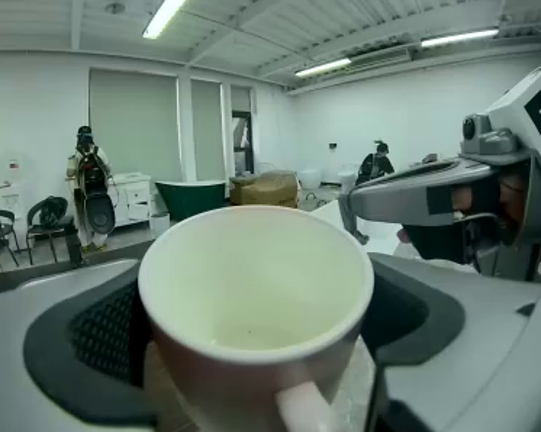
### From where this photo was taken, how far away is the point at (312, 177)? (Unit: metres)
about 5.009 m

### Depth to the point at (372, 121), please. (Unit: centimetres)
about 423.1 cm

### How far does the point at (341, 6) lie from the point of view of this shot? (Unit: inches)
about 71.4 in

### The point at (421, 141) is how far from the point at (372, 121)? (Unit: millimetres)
about 1115 mm

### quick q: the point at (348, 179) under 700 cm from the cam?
yes

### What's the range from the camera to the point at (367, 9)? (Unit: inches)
about 73.1 in

